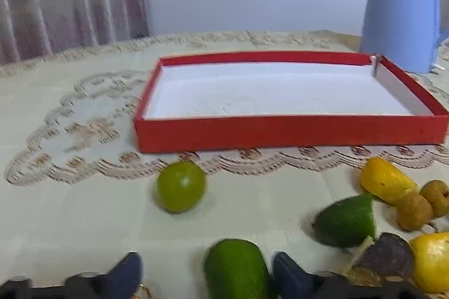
How far does the camera sit from the red tray near column 236, row 100? 34.9cm
Please compute the straight-line distance between the green lime near column 182, row 182 and the blue kettle near column 401, row 23. 48.9cm
Planning a pinch grasp: is the green lime near column 182, row 182 narrower than the 8cm finger gap? True or false? true
Which is nearer to us in this shot, the green lime near column 182, row 182 or the blue kettle near column 401, row 23? the green lime
